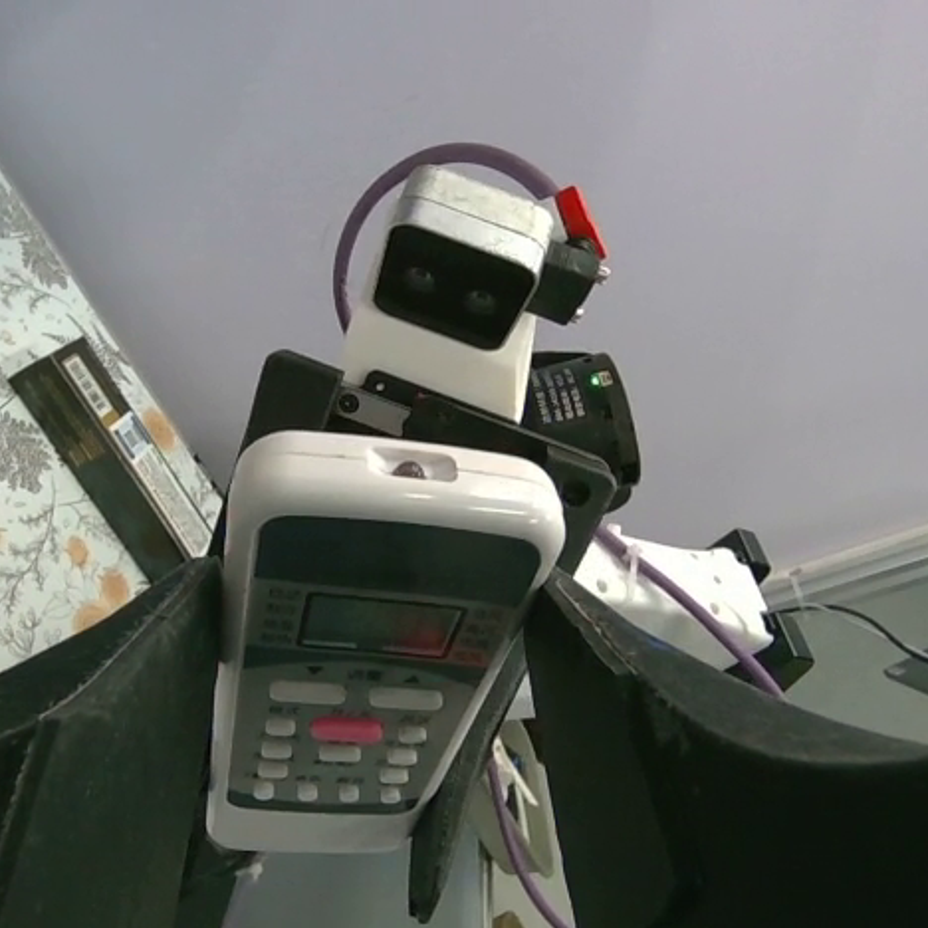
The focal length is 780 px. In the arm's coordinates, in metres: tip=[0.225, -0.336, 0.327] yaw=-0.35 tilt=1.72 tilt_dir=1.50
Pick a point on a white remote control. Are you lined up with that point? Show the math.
White remote control: pixel (389, 560)
Where the gripper would land if lowered straight down: left of the picture
Error right in the picture ≈ -0.016 m (measured in the arm's xy plane; from this camera angle, the point appears right of the landing spot)
Error up in the picture ≈ -0.018 m
Picture right, in the arm's axes = (cos(yaw), sin(yaw)) = (cos(-0.35), sin(-0.35)) = (0.939, -0.343)
Picture up, in the arm's axes = (-sin(yaw), cos(yaw)) = (0.343, 0.939)
Move = error right × picture right + error up × picture up = -0.016 × (0.939, -0.343) + (-0.018) × (0.343, 0.939) = (-0.021, -0.011) m
Target = tip + move = (0.225, -0.336) + (-0.021, -0.011) = (0.204, -0.347) m
Distance to move = √((-0.021)² + (-0.011)²) = 0.024 m
Lined up (within 0.02 m)? 0.024 ≥ 0.02, so no
